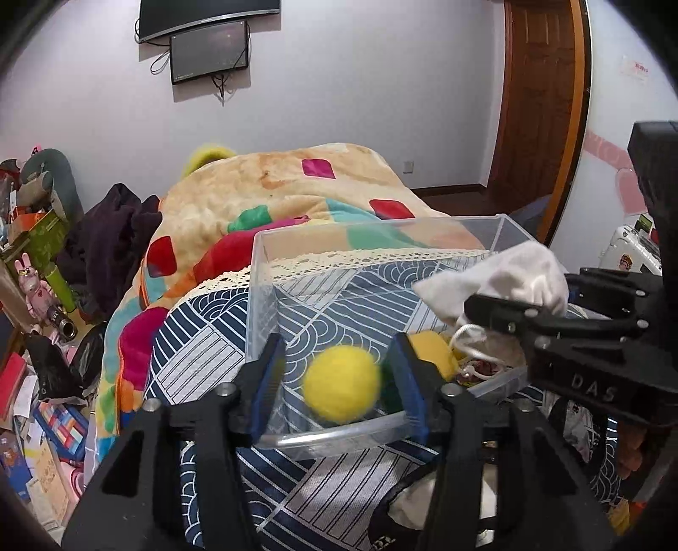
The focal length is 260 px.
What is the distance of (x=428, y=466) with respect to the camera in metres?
0.115

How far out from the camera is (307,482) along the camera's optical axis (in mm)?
122

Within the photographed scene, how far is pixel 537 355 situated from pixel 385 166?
78.0 cm

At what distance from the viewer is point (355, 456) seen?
13.7cm

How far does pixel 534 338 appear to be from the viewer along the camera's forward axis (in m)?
0.079

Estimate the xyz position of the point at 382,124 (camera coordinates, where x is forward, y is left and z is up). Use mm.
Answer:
(1434, -267, 942)

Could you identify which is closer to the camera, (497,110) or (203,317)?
(203,317)

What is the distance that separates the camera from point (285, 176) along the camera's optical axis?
610 millimetres

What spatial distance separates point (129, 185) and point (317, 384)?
1585 mm

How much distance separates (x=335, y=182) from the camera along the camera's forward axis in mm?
617

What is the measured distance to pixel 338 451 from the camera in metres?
0.126

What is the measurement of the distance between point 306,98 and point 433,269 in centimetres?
134.6

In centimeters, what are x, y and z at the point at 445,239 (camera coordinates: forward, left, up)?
(24.6, -10.6, 3.5)

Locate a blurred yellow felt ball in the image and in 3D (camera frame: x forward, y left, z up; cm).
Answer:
(341, 384), at (13.7, -0.1, -6.1)

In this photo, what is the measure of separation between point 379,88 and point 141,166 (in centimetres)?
144.1

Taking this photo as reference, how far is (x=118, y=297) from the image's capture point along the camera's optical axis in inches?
17.41

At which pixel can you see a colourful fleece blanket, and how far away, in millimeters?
[276,195], 553 millimeters

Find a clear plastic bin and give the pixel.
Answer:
(261, 297)

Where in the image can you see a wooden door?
(538, 93)

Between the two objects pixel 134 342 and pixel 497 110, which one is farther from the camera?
pixel 497 110

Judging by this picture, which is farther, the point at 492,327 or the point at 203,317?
the point at 203,317
